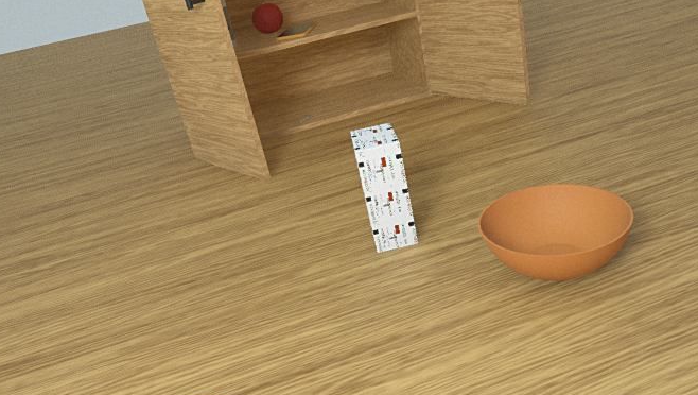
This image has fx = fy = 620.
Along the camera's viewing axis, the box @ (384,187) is 86 cm out.
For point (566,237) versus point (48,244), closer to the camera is point (566,237).
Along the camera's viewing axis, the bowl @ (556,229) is 82 cm out.
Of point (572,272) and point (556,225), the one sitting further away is point (556,225).
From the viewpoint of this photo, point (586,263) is 68 cm away.
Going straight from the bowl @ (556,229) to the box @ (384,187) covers 24 cm.
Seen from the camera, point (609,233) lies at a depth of 77 cm.
